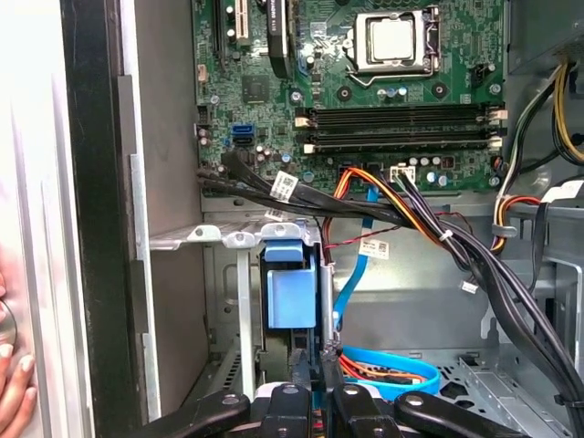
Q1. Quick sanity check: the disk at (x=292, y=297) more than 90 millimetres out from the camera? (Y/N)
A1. Y

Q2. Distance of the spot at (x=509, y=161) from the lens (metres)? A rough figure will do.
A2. Maybe 0.29 metres.

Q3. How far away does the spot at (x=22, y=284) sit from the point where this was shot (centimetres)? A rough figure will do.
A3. I'd say 34 centimetres.

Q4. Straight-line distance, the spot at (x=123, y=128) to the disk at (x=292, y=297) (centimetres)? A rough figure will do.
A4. 10 centimetres

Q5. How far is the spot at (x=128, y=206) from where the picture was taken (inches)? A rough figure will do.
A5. The spot at (x=128, y=206) sits about 6 inches away.

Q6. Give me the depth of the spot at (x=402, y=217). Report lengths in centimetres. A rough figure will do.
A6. Close to 25 centimetres.

